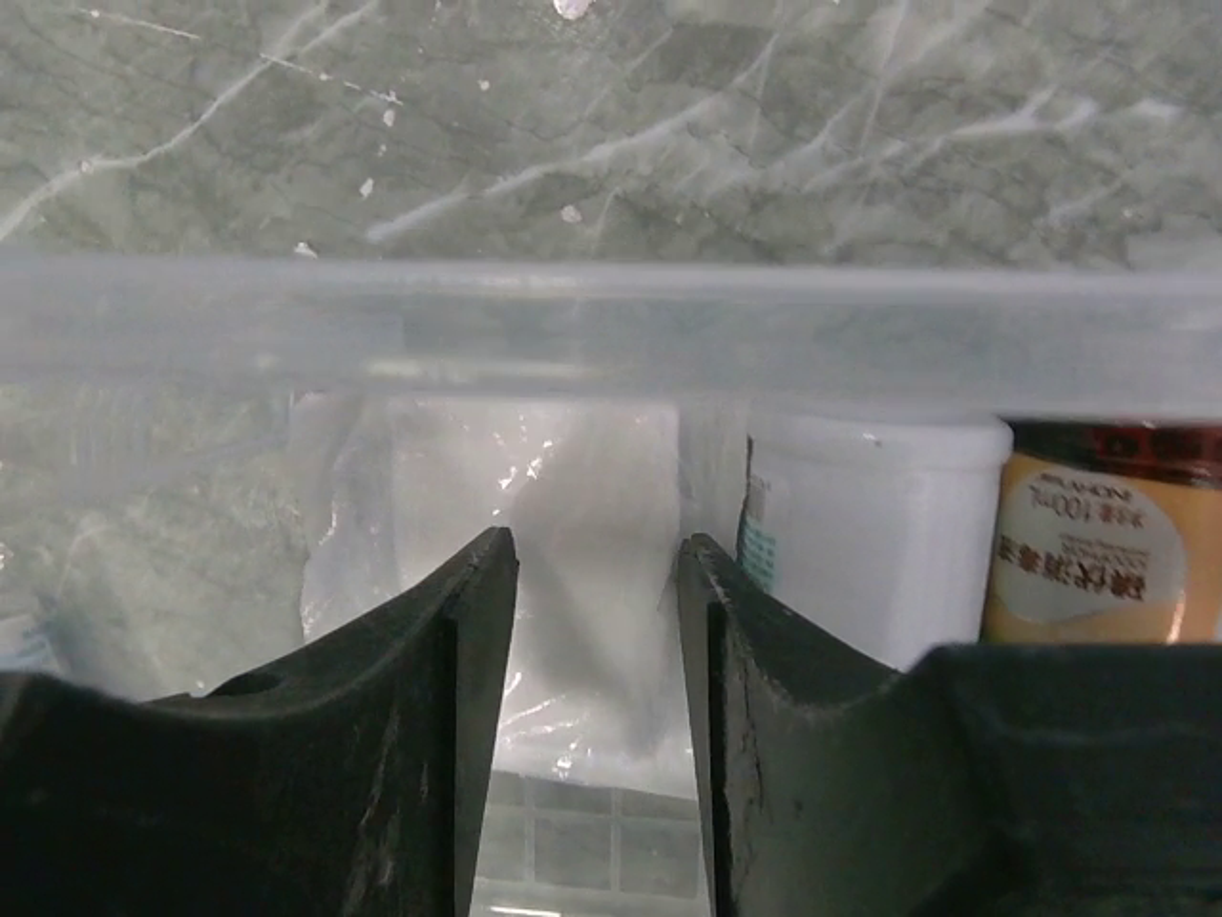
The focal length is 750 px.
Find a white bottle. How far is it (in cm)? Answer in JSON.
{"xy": [867, 514], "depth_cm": 12.5}
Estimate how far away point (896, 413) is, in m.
0.125
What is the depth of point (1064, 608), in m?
0.125
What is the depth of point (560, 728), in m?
0.178
